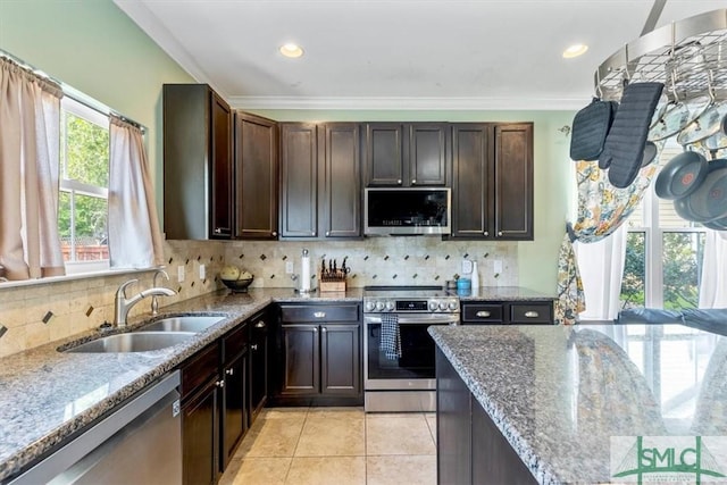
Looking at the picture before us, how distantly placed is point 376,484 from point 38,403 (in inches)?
69.5

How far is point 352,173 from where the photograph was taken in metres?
3.33

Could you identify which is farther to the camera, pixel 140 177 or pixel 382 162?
pixel 382 162

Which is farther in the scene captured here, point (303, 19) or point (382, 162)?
point (382, 162)

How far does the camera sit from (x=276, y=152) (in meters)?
3.29

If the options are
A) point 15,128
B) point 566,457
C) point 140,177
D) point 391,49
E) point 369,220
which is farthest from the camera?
point 369,220

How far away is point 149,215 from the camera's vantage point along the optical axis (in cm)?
218

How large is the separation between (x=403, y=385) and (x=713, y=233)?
344 cm

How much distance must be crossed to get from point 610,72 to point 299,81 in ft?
8.43

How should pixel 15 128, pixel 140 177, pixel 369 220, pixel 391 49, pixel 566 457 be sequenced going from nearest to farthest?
pixel 566 457, pixel 15 128, pixel 140 177, pixel 391 49, pixel 369 220

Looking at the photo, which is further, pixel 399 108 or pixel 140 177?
pixel 399 108

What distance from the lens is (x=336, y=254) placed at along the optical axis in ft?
11.9

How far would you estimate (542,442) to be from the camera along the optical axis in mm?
739

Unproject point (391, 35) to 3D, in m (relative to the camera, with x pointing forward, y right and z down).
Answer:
(2.47, 0.19, -1.42)

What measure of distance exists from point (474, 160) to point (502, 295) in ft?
4.12

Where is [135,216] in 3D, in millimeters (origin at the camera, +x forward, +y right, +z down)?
(2115, -1342, -154)

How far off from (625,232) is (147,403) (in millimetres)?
4111

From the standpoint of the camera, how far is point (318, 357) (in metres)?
3.04

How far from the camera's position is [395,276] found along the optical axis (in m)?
3.63

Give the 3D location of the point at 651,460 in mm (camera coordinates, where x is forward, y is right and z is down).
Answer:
(664, 533, 404)

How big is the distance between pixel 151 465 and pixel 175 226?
1.60 metres

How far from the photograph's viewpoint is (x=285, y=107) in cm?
359

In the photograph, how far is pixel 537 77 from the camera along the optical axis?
10.2 ft
